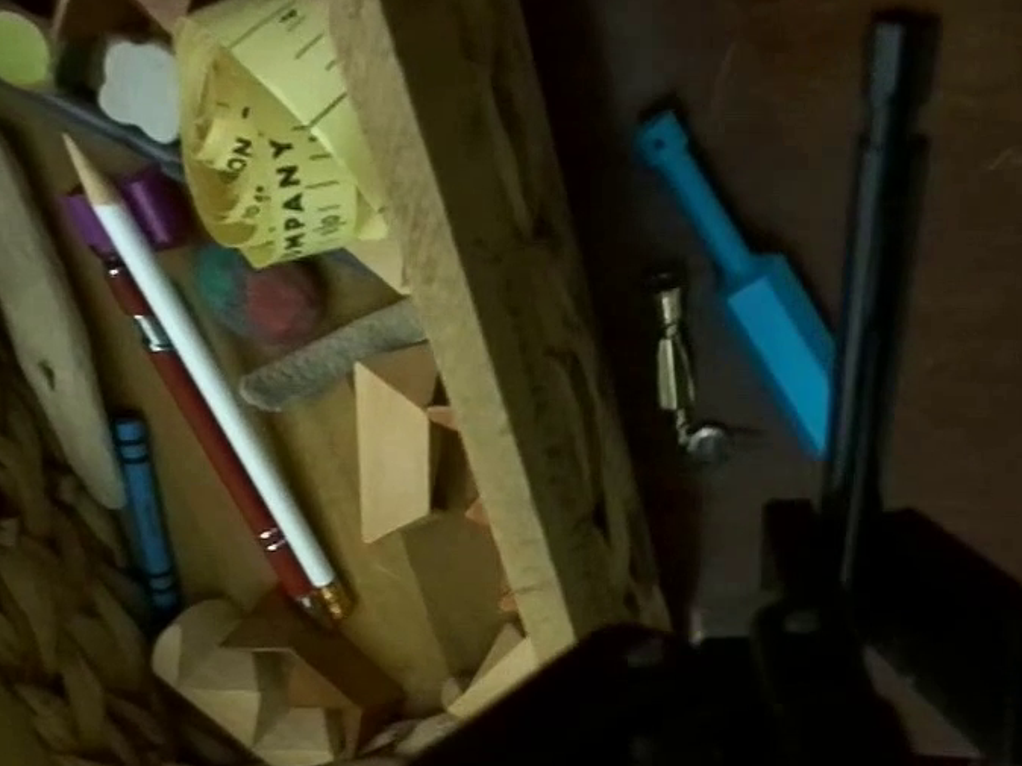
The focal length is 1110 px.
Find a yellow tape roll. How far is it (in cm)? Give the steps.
Pixel: (284, 187)
Endpoints: (223, 1), (307, 254)
Span in pixels = sqrt((307 - 223)**2 + (254 - 1)**2) = 267 px
Physical span ~ 6.2 cm
Distance from the camera = focal length * physical span / span in pixels = 1110 * 6.2 / 267 = 25.8 cm
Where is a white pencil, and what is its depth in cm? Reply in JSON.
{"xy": [115, 217], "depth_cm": 30.1}
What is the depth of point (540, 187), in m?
0.29
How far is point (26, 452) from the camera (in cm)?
34.4
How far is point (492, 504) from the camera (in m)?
0.24
